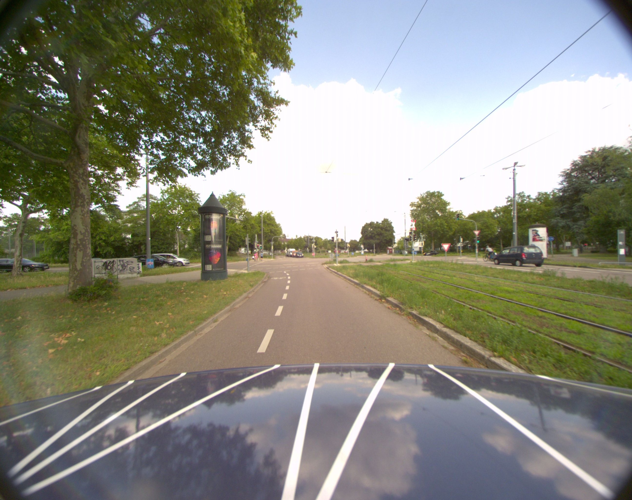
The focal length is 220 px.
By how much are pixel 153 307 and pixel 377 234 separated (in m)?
75.0

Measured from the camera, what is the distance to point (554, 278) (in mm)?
9928

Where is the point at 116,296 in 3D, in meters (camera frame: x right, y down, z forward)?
(-6.54, 1.45, 7.24)

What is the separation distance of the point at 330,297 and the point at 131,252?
165ft

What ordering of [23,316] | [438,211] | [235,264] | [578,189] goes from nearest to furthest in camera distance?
[23,316] < [235,264] < [578,189] < [438,211]

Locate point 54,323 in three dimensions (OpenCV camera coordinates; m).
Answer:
(-5.96, 1.62, 5.05)

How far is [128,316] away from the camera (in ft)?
18.4

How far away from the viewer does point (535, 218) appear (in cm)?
4441

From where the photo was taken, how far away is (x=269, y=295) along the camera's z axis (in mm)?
9003

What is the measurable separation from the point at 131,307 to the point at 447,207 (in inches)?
2705

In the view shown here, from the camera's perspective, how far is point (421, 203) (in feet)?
206

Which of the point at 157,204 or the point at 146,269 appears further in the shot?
the point at 157,204

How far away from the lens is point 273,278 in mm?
14385

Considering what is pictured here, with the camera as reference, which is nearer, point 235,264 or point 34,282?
point 34,282

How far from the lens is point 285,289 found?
10088 millimetres

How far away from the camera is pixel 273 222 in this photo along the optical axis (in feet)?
204

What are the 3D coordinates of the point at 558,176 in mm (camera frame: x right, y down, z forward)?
(45610, -14373, 41954)

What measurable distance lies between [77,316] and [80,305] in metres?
0.88

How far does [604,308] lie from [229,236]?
165 ft

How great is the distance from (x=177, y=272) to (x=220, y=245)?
28.9ft

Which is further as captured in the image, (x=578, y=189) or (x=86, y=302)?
(x=578, y=189)

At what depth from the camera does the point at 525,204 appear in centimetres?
4309

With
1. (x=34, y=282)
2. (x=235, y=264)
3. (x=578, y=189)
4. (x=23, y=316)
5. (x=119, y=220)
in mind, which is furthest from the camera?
(x=578, y=189)
